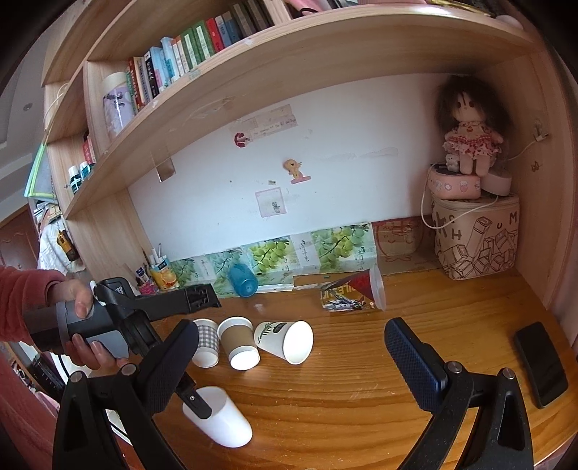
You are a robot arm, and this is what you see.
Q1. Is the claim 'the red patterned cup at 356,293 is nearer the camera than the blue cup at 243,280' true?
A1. Yes.

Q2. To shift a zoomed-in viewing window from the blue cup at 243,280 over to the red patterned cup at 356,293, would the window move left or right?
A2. Right.

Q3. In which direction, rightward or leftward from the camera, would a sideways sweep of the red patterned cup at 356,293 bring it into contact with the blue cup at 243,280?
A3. Leftward.

